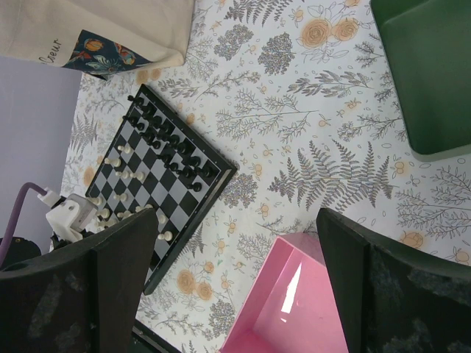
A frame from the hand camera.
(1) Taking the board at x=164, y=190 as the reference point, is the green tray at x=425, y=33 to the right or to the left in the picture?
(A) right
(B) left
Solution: A
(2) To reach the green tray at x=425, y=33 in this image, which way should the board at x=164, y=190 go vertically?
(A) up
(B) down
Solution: A
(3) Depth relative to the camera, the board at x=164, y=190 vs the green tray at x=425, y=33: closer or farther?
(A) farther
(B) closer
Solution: A
